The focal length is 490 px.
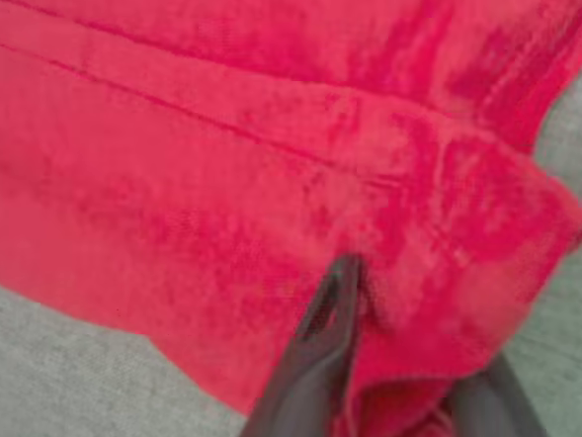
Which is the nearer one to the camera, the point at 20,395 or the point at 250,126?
the point at 250,126

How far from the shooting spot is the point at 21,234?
5.28 inches

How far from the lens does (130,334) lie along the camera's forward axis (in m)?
0.127

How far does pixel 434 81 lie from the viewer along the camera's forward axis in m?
0.094

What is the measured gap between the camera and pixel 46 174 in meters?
0.128

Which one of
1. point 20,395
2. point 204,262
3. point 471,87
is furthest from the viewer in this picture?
point 20,395

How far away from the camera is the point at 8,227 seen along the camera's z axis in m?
0.136

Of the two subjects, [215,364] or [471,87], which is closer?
[471,87]

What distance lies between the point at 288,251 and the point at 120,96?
5.3cm

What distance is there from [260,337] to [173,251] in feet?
0.094

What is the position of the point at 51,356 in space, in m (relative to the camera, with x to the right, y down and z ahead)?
(-0.062, 0.036, 0.137)

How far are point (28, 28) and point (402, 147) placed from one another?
0.095 m

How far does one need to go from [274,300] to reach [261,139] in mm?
35

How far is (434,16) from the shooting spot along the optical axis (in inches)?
3.70

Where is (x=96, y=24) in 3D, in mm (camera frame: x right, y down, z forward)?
(-45, -45, 124)

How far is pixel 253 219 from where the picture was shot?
0.109 m

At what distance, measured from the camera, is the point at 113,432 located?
13.2cm

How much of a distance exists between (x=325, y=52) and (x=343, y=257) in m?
0.043

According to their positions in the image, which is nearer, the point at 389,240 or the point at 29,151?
the point at 389,240

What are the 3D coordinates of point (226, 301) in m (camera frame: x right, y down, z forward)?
(-0.014, 0.019, 0.113)

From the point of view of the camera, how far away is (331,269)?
9.4 centimetres

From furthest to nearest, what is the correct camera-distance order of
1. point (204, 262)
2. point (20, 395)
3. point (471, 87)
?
point (20, 395) > point (204, 262) > point (471, 87)

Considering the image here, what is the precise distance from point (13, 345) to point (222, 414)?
0.062 metres
